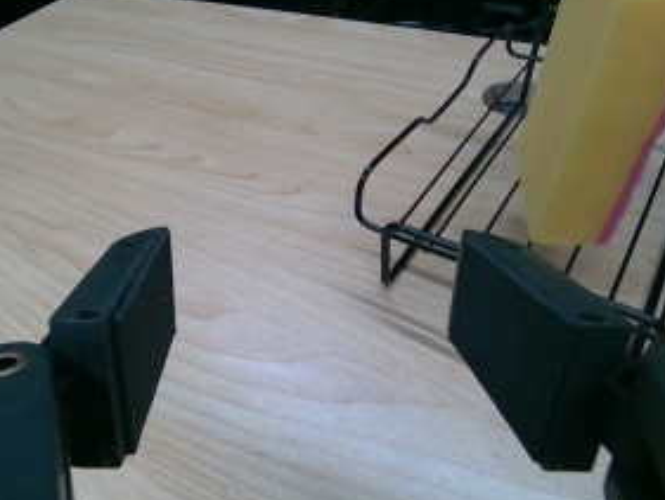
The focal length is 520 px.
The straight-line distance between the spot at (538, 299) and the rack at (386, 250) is 0.158 m.
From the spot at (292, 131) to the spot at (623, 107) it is 0.222 m.
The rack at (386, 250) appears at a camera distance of 0.239 m.
